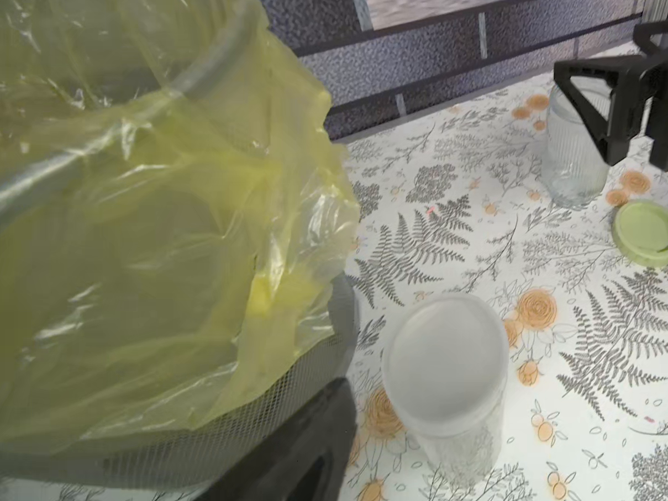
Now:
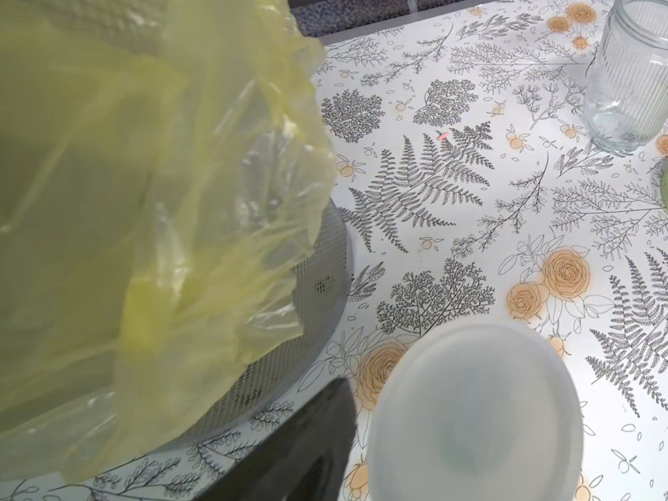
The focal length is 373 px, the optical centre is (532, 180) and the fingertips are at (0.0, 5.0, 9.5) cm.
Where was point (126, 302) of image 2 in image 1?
[251, 288]
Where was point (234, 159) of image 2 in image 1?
[306, 210]
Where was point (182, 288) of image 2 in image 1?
[280, 280]
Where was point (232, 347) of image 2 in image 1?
[292, 337]
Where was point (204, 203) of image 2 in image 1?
[292, 232]
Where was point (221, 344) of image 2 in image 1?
[288, 330]
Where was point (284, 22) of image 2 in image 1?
[326, 137]
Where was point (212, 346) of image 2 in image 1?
[284, 330]
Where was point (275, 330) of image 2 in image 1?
[316, 330]
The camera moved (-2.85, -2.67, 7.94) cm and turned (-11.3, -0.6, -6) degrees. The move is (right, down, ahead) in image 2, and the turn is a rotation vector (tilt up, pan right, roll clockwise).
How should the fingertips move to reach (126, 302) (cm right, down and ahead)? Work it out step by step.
Match in image 1: (251, 288)
Lens distortion: small
With the camera's turn undone = (251, 288) rotated by (11.3, 0.6, 6) degrees = (259, 183)
Shift in x = 259 - 126 = 133 px
Pixels from centre = 259 - 532 = -273 px
Depth = (focal length * move right - pixels from centre * move ahead) / shift = (373 * (-2.85) - (-273) * 7.94) / 133 = (-1063.05 - (-2167.62)) / 133 = 1104.57 / 133 = 8.3 cm
Right of the camera = (x - centre x) * depth / focal length = (126 - 532) * 8.3 / 373 = -9.0 cm
Down from the camera = (y - centre y) * depth / focal length = (302 - 180) * 8.3 / 373 = 2.7 cm
From the fingertips = (right, down, depth) - fingertips = (-9.0, 2.7, 8.3) - (0.0, 5.0, 9.5) = (-9.0, -2.3, -1.2) cm
Between the fingers? no
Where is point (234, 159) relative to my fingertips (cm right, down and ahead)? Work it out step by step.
Match in image 1: (306, 210)
Lens distortion: small
With the camera's turn undone = (306, 210) rotated by (11.3, 0.6, 6) degrees = (311, 113)
Shift in x = 311 - 234 = 77 px
Pixels from centre = 311 - 532 = -221 px
Depth = (focal length * move right - pixels from centre * move ahead) / shift = (373 * (-2.85) - (-221) * 7.94) / 77 = (-1063.05 - (-1754.74)) / 77 = 691.69 / 77 = 9.0 cm
Right of the camera = (x - centre x) * depth / focal length = (234 - 532) * 9.0 / 373 = -7.2 cm
Down from the camera = (y - centre y) * depth / focal length = (159 - 180) * 9.0 / 373 = -0.5 cm
From the fingertips = (right, down, depth) - fingertips = (-7.2, -0.5, 9.0) - (0.0, 5.0, 9.5) = (-7.2, -5.5, -0.5) cm
Between the fingers? no
